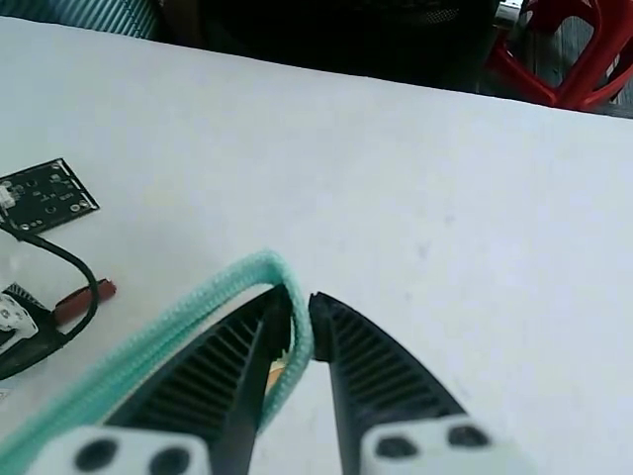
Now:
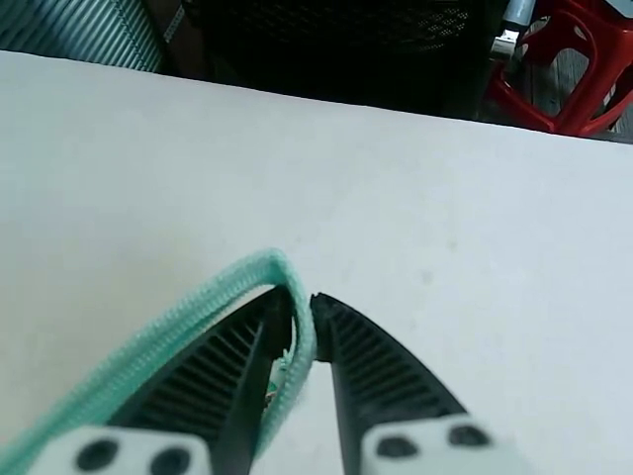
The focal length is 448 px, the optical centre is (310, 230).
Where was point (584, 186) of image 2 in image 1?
[581, 161]
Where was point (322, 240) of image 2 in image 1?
[321, 214]
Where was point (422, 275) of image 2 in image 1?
[419, 248]
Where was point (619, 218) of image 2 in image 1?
[615, 193]
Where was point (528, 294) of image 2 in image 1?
[522, 267]
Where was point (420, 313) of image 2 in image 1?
[416, 285]
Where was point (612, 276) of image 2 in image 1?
[606, 250]
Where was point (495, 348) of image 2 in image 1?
[488, 320]
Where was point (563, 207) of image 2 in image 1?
[560, 181]
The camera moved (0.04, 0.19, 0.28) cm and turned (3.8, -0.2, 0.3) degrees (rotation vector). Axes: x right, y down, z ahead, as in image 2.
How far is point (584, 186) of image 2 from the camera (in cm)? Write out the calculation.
Match in image 1: (581, 161)
Lens distortion: small
With the camera's turn undone = (581, 161) rotated by (-3.8, 0.2, -0.3) degrees = (581, 190)
Parallax in y = 190 - 186 = 4 px, too small to triangulate
Depth by eye ~ 29.5 cm
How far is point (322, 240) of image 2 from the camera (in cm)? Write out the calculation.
Match in image 1: (321, 214)
Lens distortion: small
With the camera's turn undone = (321, 214) rotated by (-3.8, 0.2, -0.3) degrees = (323, 244)
Parallax in y = 244 - 240 = 4 px, too small to triangulate
Depth by eye ~ 29.6 cm
